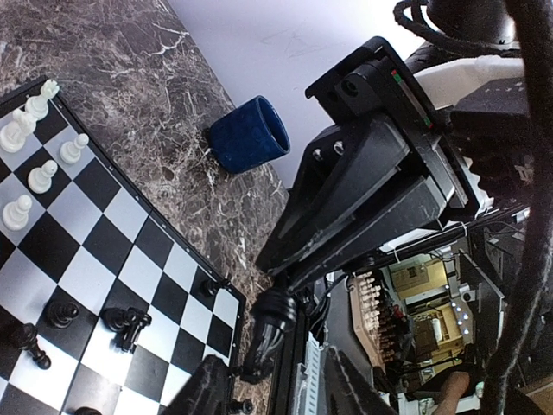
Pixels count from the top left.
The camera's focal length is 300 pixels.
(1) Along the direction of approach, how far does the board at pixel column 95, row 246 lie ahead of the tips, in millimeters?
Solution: About 81 mm.
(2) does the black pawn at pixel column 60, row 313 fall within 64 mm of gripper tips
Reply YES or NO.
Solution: NO
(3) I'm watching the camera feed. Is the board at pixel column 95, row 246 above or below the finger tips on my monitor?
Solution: In the image, the board at pixel column 95, row 246 is above the finger tips.
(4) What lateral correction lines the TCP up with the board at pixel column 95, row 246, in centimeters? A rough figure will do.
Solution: 11 cm to the left, approximately.
